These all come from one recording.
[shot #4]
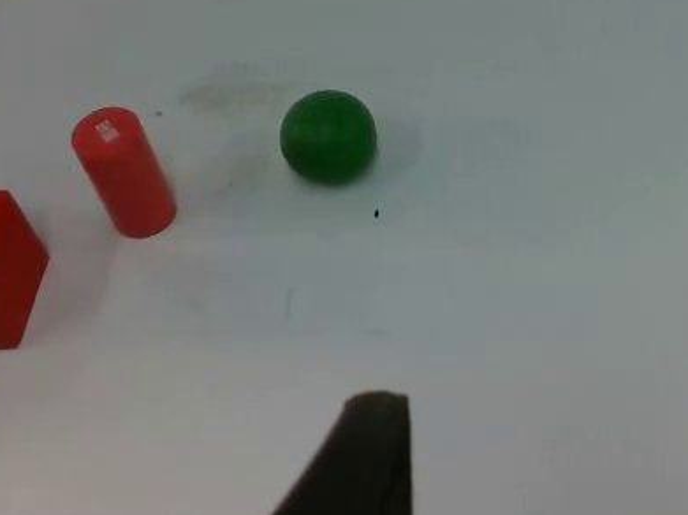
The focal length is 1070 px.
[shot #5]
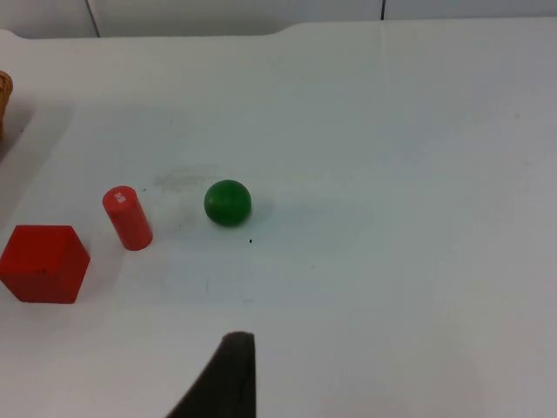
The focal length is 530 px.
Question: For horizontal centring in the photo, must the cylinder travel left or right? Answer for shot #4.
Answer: right

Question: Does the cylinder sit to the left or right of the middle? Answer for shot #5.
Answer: left

